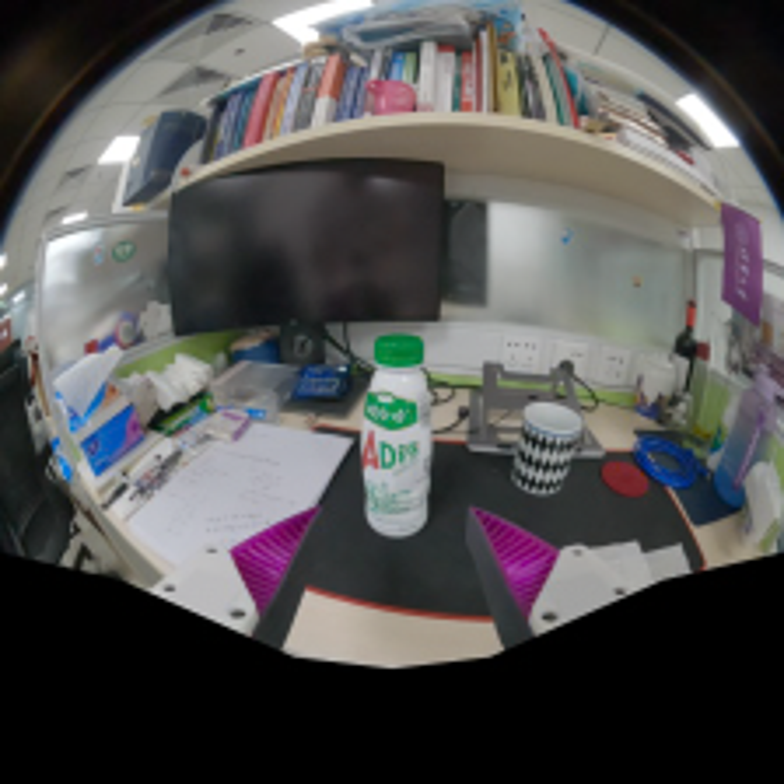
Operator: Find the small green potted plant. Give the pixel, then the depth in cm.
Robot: I can't see the small green potted plant here.
Operator: Any worktop in view?
Robot: Yes
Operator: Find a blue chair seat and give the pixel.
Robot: I don't see any blue chair seat in this image.
Operator: How wide is the bottle at <397, 439> where the fingers would close on it? Tell me briefly.
Robot: Maybe 5.5 centimeters.
Operator: Give a pixel on a shelf, and its distance along the optical axis in cm.
Robot: <421, 145>, 37.0 centimeters
Operator: Find a dark monitor. Give the pixel, then the depth in cm.
Robot: <309, 253>, 50.2 centimeters
